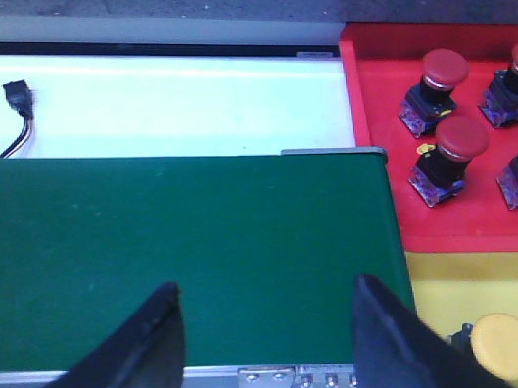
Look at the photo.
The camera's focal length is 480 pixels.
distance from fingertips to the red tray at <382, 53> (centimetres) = 42.7
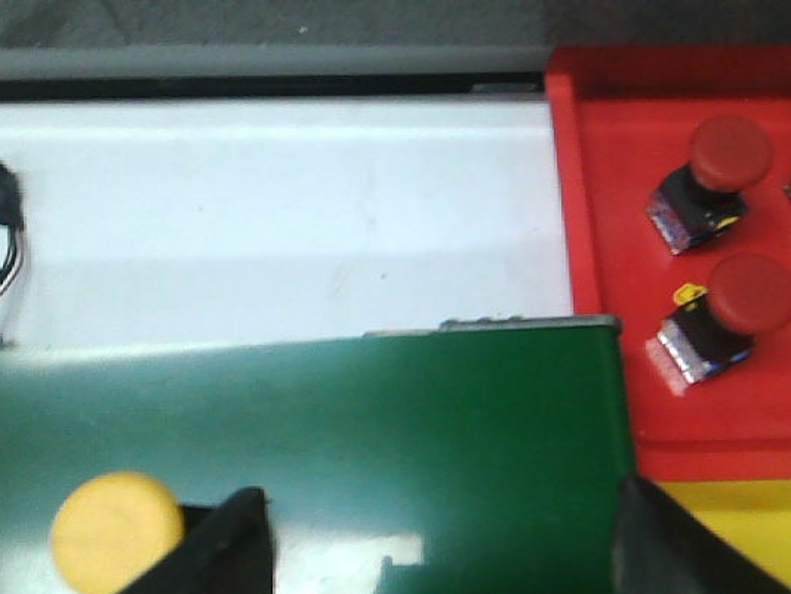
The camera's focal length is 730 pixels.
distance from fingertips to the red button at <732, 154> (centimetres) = 27.9
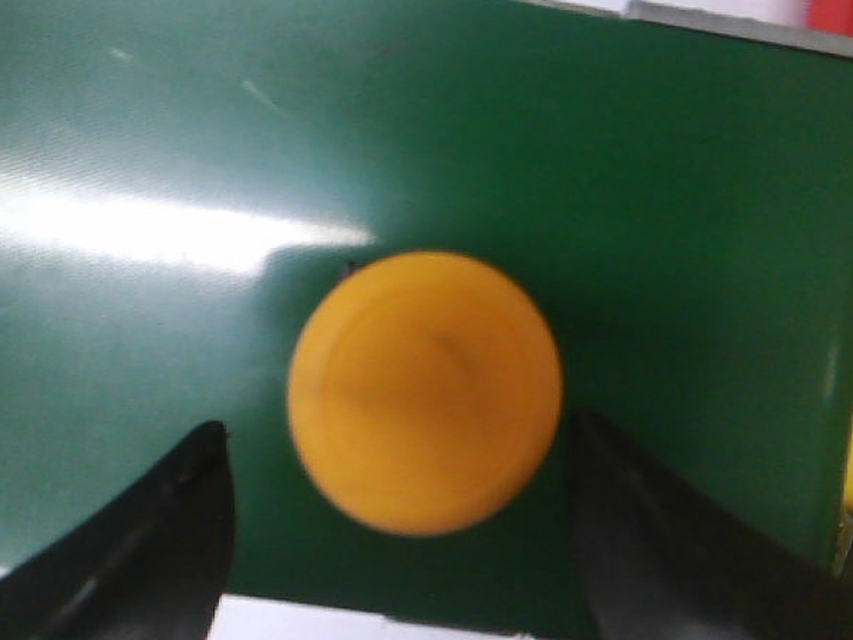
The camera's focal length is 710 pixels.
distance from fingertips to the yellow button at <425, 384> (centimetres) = 1.5
